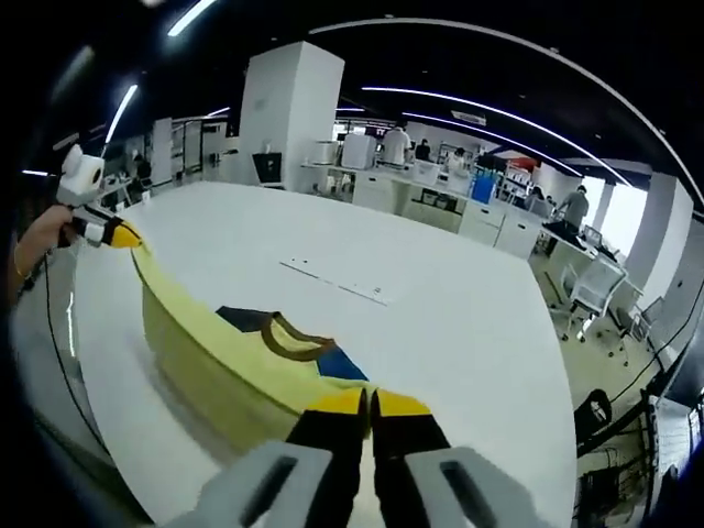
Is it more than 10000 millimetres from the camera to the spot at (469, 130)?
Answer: no
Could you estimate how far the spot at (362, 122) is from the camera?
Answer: about 5423 millimetres
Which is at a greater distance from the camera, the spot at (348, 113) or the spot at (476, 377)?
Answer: the spot at (348, 113)
